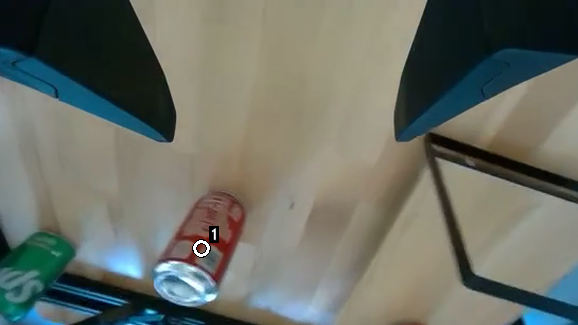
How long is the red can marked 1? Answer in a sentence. Lengthwise, the red can marked 1 comes in at around 12.6 centimetres.
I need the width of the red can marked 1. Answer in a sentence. The real width of the red can marked 1 is roughly 6.0 centimetres.
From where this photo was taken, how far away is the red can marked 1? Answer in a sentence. From the viewpoint of this photo, the red can marked 1 is 33.0 centimetres away.
